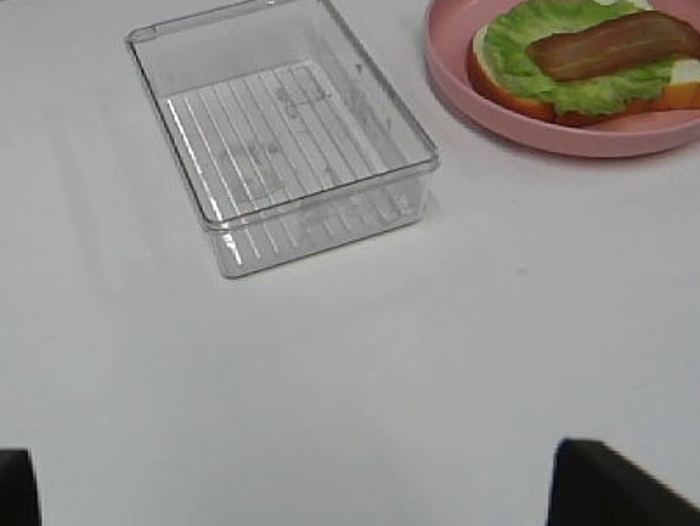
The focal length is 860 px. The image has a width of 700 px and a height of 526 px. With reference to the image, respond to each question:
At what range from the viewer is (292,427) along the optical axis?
1.340 feet

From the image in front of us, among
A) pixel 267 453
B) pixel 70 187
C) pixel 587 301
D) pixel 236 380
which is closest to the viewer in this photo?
pixel 267 453

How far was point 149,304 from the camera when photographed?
45.8 cm

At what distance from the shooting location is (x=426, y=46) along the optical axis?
57.5 centimetres

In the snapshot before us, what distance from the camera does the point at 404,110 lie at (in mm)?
493

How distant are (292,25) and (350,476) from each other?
323mm

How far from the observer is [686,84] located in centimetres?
54.1

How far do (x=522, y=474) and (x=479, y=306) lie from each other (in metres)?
0.097

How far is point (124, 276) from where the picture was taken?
471mm

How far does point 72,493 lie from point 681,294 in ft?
1.053

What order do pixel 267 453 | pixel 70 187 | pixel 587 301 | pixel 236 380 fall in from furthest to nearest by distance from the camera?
pixel 70 187 > pixel 587 301 > pixel 236 380 > pixel 267 453

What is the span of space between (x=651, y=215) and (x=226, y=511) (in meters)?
0.291

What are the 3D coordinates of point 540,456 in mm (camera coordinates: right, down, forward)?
(86, 89, 400)

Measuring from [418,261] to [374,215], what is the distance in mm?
35

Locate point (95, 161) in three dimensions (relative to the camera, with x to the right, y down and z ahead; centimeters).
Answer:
(-16.1, -6.4, 53.5)

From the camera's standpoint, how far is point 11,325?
448mm

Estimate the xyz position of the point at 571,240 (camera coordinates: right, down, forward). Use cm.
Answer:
(12.3, -1.2, 49.1)

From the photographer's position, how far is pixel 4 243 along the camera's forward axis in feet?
1.601

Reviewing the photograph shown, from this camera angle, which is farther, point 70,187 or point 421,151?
point 70,187

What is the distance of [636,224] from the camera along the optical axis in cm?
49.8

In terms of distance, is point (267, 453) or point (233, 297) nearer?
point (267, 453)

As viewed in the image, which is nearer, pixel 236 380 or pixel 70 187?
pixel 236 380

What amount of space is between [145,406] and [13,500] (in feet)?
1.046
